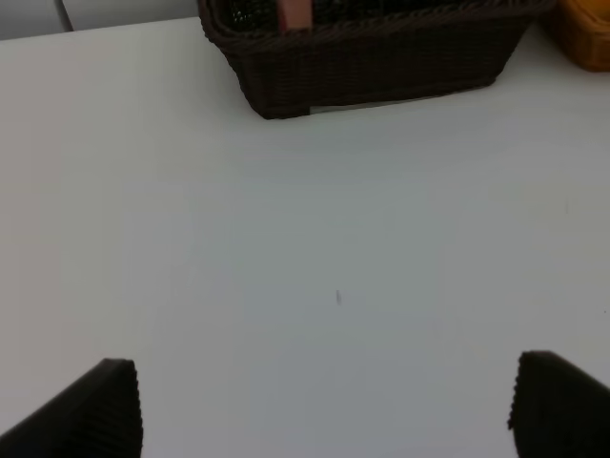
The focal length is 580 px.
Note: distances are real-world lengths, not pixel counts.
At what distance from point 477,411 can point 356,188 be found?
0.639 ft

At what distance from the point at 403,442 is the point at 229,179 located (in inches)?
9.81

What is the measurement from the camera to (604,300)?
0.404 m

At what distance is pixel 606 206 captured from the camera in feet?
1.488

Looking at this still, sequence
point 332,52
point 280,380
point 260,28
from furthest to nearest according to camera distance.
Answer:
point 260,28 > point 332,52 > point 280,380

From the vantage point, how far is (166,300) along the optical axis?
415mm

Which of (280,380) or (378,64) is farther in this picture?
(378,64)

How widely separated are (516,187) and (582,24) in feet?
0.586

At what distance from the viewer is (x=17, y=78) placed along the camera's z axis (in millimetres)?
582

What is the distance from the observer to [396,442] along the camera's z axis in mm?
350

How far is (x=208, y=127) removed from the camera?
528 mm

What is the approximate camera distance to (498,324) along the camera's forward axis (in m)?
0.394

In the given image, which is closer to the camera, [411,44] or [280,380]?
[280,380]

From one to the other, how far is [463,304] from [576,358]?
7.6 centimetres

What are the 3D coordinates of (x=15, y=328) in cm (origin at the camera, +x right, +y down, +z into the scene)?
(-19.8, 7.1, 40.5)

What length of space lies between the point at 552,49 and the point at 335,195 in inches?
11.08

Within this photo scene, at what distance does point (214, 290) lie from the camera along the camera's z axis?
41.8 cm

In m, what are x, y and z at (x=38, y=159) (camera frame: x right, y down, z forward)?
(-0.230, -0.058, 0.509)

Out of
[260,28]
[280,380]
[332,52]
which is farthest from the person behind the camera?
[260,28]

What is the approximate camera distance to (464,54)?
1.647ft

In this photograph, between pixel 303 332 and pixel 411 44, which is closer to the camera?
pixel 303 332

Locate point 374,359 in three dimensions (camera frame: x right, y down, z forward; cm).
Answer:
(4.7, 8.7, 38.2)

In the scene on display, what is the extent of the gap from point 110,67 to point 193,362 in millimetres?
344
